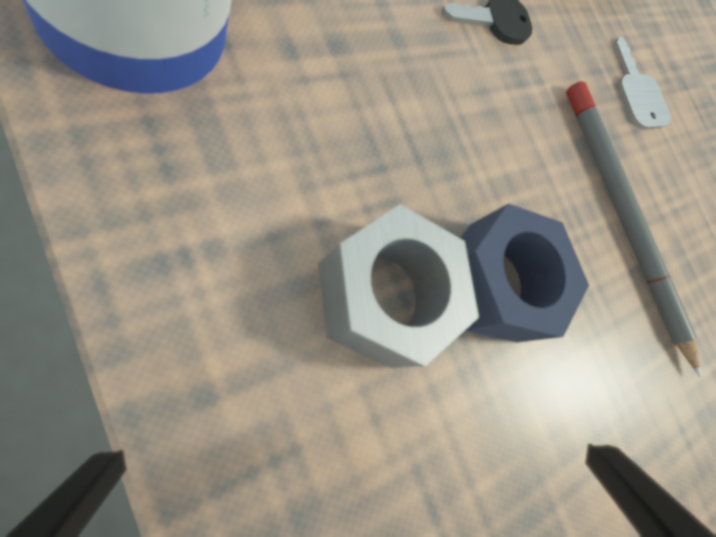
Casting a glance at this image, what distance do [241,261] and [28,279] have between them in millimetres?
928

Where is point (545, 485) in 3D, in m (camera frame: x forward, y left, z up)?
(0.141, -0.061, -0.070)

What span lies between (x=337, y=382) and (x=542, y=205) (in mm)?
108

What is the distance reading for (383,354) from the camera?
11.8 centimetres

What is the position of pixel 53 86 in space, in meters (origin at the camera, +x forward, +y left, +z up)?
(0.114, 0.080, 0.048)

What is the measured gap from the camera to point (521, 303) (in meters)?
0.129

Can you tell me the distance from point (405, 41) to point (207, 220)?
0.104m

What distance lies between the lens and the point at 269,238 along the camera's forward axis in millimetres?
126

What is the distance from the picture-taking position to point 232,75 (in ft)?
0.441

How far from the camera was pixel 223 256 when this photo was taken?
120 millimetres

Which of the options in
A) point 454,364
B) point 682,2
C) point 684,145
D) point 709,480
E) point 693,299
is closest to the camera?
point 454,364

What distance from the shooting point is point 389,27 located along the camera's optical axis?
16.3 cm

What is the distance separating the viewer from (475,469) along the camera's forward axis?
0.436 feet

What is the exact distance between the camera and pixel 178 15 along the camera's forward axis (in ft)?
0.331

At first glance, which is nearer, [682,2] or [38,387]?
[682,2]

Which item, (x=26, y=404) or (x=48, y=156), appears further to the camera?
(x=26, y=404)

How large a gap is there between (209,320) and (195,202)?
3.3 centimetres
